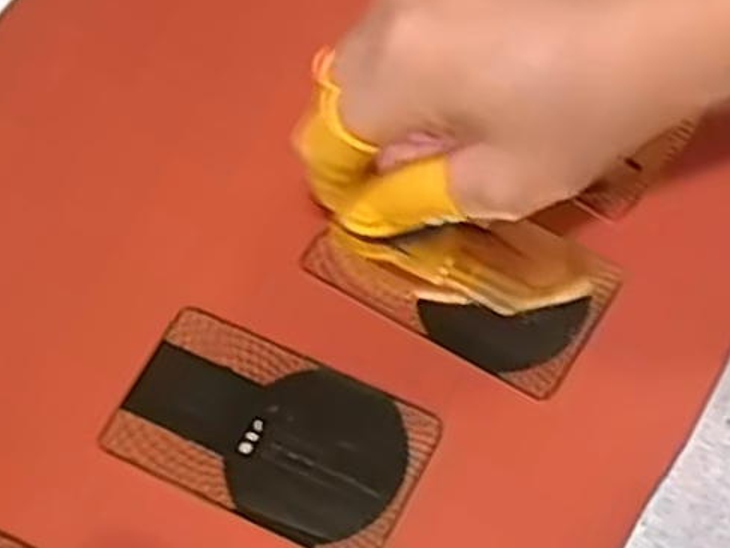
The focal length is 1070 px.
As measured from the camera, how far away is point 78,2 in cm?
41.2

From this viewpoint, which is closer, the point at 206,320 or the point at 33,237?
the point at 206,320

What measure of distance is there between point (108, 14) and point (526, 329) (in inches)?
8.00

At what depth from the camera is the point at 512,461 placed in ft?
0.955

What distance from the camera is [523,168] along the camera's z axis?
285mm

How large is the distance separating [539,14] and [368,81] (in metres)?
0.047

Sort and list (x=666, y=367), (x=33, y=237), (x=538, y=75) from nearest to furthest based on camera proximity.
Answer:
(x=538, y=75) → (x=666, y=367) → (x=33, y=237)

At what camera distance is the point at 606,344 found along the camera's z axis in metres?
0.303

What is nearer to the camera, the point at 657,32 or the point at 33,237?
the point at 657,32

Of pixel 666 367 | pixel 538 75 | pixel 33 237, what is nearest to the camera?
pixel 538 75

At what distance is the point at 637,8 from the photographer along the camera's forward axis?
0.906 ft

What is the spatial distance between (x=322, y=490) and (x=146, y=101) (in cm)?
18.4

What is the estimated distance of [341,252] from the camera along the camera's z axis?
1.068ft

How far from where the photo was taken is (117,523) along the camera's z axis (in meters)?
0.297

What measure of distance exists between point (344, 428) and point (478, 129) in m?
0.090

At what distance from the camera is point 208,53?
0.412 meters

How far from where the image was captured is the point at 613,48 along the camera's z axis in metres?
0.275

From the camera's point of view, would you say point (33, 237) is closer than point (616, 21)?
No

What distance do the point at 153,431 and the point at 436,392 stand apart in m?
0.079

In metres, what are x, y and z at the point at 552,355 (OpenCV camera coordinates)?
(0.054, 0.023, 0.303)

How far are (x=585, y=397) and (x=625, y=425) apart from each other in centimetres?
1.4

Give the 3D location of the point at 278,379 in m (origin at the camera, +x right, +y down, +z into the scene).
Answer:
(-0.024, 0.030, 0.310)

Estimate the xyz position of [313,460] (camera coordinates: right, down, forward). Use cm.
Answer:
(-1.4, 5.2, 29.9)
